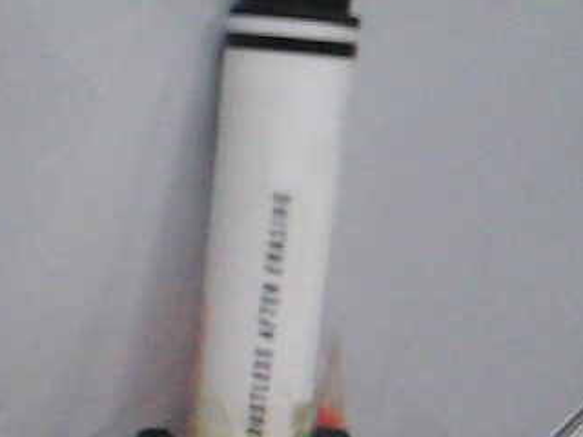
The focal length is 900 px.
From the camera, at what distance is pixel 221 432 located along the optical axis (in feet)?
0.328

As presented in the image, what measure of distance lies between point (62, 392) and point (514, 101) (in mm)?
92

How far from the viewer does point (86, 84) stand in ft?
0.327

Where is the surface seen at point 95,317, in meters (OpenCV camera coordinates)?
(-0.026, 0.013, 0.117)

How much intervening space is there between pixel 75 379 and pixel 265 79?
0.052 m

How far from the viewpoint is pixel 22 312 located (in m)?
0.108

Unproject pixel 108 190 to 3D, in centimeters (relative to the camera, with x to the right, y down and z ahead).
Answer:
(-2.2, -0.3, 10.9)

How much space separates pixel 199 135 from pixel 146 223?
0.043ft

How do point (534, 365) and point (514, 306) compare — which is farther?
point (534, 365)

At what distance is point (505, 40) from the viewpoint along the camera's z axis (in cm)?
14.9

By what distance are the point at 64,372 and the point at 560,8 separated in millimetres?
101

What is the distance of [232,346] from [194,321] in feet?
0.106

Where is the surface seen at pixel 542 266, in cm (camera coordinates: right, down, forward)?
(5.4, 1.1, 19.8)

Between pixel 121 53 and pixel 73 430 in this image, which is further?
pixel 73 430

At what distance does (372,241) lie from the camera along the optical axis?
15.1cm

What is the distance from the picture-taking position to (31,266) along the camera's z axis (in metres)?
0.106

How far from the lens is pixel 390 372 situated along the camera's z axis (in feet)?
0.576

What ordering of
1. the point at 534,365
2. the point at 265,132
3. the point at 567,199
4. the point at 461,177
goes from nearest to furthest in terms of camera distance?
the point at 265,132, the point at 461,177, the point at 567,199, the point at 534,365

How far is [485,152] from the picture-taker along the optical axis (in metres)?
0.161

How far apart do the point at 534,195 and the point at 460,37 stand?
51mm

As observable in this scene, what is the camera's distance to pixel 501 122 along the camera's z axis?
0.160 meters

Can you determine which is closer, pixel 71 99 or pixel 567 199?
pixel 71 99

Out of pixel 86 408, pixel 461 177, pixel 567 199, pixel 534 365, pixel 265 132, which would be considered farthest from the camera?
pixel 534 365
